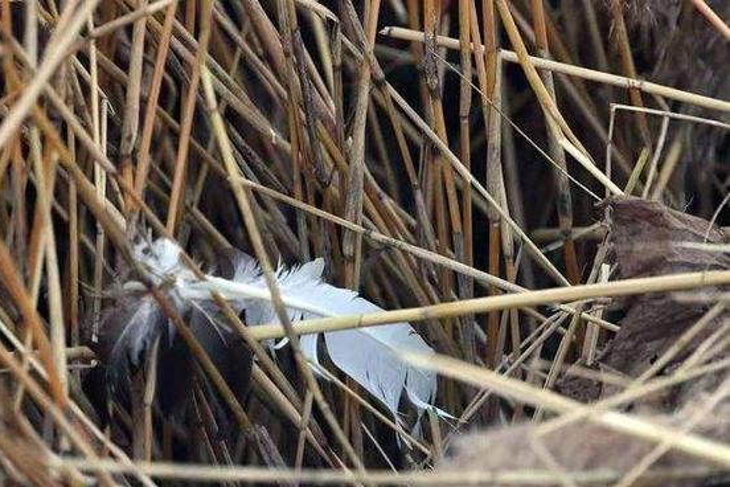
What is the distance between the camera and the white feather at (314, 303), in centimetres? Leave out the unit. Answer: 70.3
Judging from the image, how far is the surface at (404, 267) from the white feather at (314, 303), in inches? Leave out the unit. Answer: 2.9
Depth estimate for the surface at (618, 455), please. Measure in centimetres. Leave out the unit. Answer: 56.3
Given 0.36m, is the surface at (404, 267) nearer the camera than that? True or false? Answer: False
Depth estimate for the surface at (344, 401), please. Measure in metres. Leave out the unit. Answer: 0.764
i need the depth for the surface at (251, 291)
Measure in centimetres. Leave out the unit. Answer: 68.2
